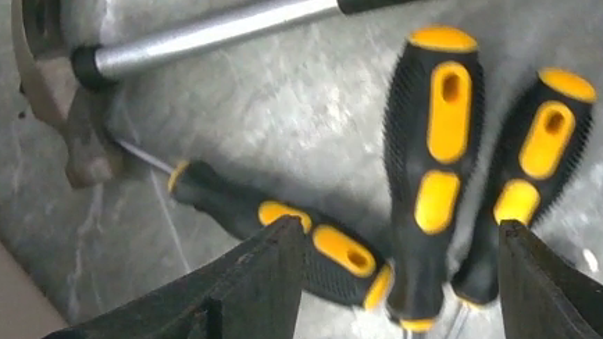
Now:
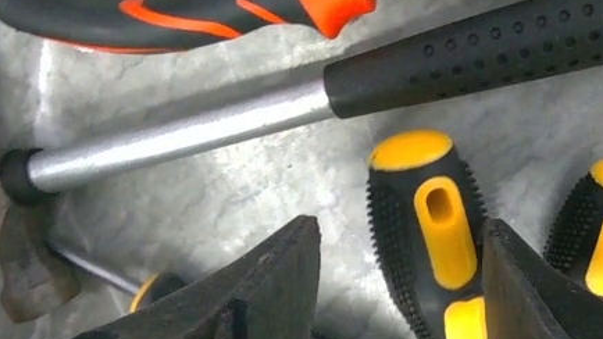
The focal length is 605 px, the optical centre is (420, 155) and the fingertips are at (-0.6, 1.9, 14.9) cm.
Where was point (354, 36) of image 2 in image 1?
out of view
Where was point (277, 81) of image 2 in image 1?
out of view
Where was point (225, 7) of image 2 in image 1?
out of view
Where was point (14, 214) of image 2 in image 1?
[81, 96]
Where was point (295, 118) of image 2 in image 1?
[309, 15]
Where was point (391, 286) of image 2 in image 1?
[382, 157]
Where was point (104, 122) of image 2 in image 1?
[156, 27]
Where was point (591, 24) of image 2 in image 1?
out of view
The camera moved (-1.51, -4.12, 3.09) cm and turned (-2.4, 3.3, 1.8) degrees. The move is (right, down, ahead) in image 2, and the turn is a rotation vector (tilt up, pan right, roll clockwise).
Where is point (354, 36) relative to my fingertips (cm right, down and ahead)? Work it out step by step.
Match in image 1: out of view, so can't triangulate
Depth by eye ~ 15.7 cm
Right of the camera = (x - centre x) * depth / focal length = (354 - 420) * 15.7 / 605 = -1.7 cm
Down from the camera = (y - centre y) * depth / focal length = (36 - 155) * 15.7 / 605 = -3.1 cm
From the fingertips = (right, down, depth) - fingertips = (-1.7, -3.1, 15.7) - (-0.6, 1.9, 14.9) = (-1.1, -5.0, 0.8) cm
Between the fingers? no
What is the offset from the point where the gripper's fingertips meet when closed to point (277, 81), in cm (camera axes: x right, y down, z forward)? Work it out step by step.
Match in image 1: out of view, so can't triangulate
Depth by eye ~ 16.3 cm
Right of the camera = (x - centre x) * depth / focal length = (277 - 420) * 16.3 / 605 = -3.9 cm
Down from the camera = (y - centre y) * depth / focal length = (81 - 155) * 16.3 / 605 = -2.0 cm
From the fingertips = (right, down, depth) - fingertips = (-3.9, -2.0, 16.3) - (-0.6, 1.9, 14.9) = (-3.3, -3.9, 1.4) cm
Between the fingers? no
